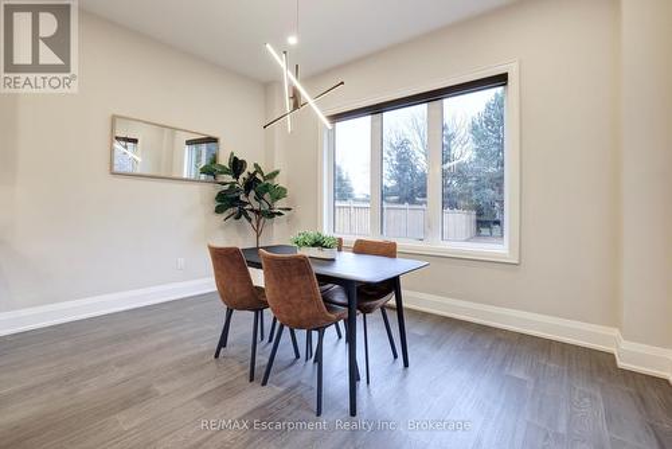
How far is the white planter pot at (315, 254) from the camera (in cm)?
240.2
